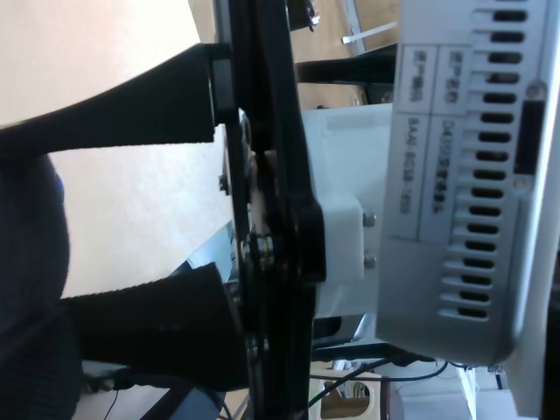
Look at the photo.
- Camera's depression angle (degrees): 21 deg
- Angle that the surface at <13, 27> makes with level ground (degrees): 0 deg
